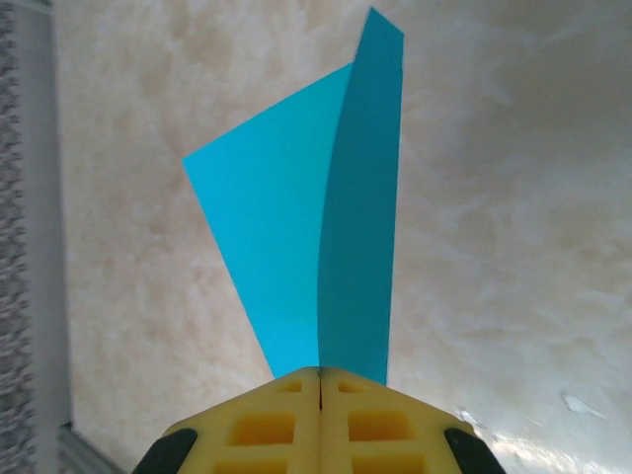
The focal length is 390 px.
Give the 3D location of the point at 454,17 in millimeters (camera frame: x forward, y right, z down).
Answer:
(201, 72, -117)

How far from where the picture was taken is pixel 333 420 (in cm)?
6.7

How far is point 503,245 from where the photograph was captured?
0.19 meters

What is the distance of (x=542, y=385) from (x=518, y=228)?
0.07m

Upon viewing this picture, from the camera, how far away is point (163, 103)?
0.39 metres

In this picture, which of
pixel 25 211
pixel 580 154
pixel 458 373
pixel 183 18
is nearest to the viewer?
pixel 580 154

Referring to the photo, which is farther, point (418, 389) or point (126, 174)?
point (126, 174)

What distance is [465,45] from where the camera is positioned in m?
0.20

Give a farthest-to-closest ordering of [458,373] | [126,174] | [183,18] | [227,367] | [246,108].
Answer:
[126,174]
[183,18]
[227,367]
[246,108]
[458,373]

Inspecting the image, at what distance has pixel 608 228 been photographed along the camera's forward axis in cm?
16.3

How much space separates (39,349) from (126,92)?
0.46 m

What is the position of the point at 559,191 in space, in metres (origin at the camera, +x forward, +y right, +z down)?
(0.174, 0.110, -0.023)

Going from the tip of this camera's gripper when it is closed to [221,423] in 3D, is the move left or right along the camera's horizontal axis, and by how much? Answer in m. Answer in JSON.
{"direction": "left", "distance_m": 0.017}

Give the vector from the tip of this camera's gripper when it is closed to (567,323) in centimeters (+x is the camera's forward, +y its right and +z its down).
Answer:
(8.1, 11.3, 0.2)

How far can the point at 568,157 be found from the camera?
0.17 m

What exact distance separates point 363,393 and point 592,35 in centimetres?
18.2

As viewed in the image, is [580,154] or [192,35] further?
[192,35]

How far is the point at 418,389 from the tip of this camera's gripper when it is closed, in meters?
0.15

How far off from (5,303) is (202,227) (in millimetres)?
467

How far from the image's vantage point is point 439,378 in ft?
0.70

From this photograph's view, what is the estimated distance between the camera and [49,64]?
65.5 cm

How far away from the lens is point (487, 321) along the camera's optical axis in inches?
7.75

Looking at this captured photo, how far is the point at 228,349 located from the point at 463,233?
0.23 metres

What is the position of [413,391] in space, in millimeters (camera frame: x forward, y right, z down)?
(225, 56, 87)

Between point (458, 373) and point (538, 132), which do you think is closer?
point (538, 132)

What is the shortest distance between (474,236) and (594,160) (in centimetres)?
6.1

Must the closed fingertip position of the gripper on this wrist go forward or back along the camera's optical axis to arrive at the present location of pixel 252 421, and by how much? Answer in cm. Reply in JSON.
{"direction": "back", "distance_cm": 2.2}
